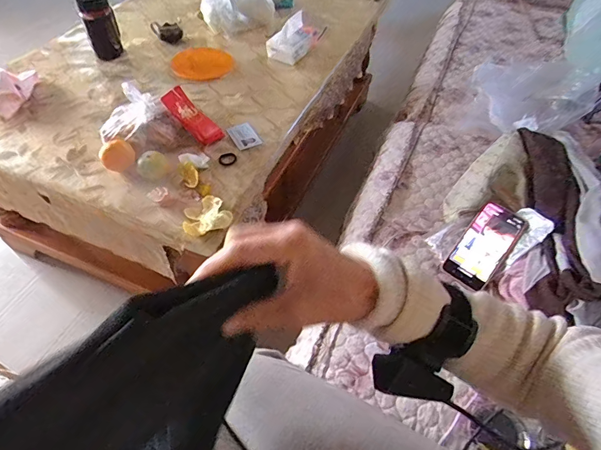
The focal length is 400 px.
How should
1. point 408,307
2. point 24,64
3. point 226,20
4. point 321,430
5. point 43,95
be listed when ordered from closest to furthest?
1. point 408,307
2. point 321,430
3. point 43,95
4. point 24,64
5. point 226,20

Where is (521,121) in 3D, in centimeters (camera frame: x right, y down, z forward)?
(56.6, -26.5, 101.3)

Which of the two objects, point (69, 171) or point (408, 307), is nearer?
point (408, 307)

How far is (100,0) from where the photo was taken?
3.320 feet

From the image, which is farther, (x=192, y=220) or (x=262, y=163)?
(x=262, y=163)

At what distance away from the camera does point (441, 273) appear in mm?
699

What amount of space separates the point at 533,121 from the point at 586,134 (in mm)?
226

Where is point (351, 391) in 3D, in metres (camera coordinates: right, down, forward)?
(0.075, 0.247, 0.588)

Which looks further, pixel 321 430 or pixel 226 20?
pixel 226 20

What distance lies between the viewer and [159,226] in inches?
27.97

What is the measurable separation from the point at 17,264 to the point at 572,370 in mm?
1380

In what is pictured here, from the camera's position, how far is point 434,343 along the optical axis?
31.6cm

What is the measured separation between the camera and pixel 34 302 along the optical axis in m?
1.178

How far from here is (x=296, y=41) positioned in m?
1.084

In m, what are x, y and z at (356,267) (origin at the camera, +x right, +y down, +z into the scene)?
(0.042, 0.032, 0.298)

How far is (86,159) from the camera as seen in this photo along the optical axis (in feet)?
2.699

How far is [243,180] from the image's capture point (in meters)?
0.813

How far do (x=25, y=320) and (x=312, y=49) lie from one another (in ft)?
3.763

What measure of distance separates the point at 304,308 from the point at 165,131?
0.678 metres

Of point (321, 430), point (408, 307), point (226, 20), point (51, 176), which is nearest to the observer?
point (408, 307)

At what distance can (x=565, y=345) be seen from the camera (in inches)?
12.21

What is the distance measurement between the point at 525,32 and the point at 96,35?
131.9 cm

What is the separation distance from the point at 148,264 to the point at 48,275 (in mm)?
582
